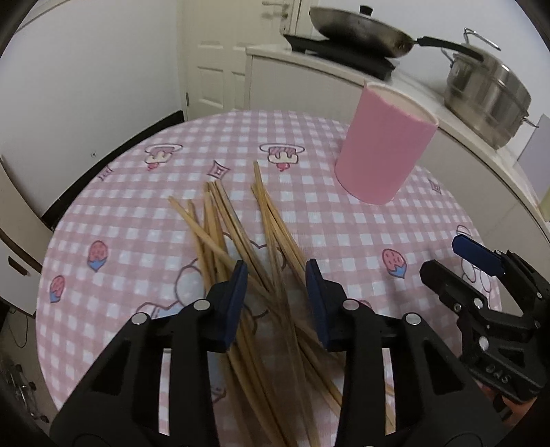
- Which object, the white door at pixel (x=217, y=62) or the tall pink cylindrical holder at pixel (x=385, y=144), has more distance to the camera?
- The white door.
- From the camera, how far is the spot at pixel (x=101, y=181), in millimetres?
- Its depth is about 191 millimetres.
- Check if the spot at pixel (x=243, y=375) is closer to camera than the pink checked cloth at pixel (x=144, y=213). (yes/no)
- Yes.
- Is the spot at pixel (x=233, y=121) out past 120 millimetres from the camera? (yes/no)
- Yes.
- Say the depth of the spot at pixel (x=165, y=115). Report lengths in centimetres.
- About 135.6 centimetres.
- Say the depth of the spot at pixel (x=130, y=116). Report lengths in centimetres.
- That's 109.5 centimetres.
